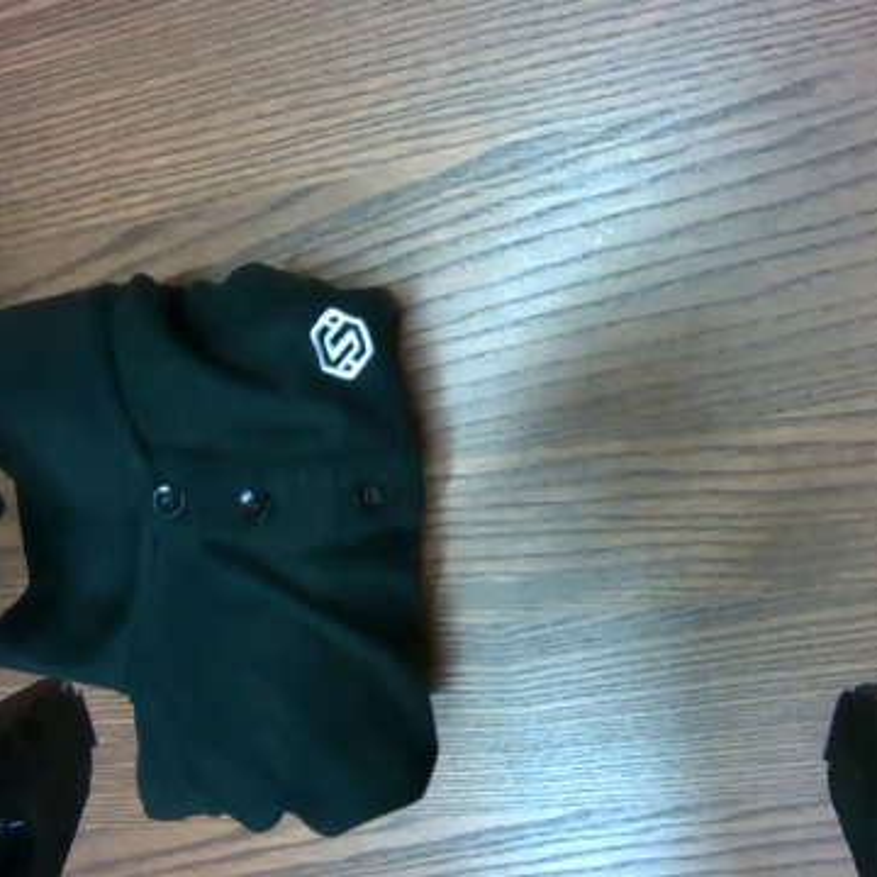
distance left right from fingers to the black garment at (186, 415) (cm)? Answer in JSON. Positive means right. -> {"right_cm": -10.4}
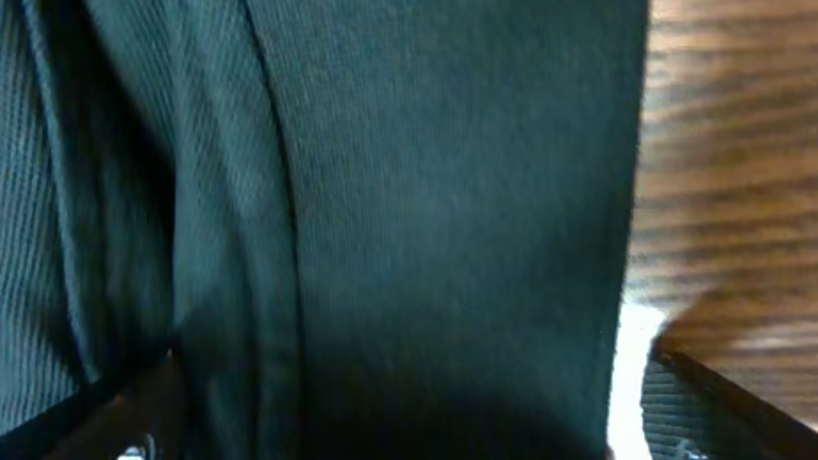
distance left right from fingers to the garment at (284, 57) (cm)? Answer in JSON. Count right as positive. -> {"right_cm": -1.9}
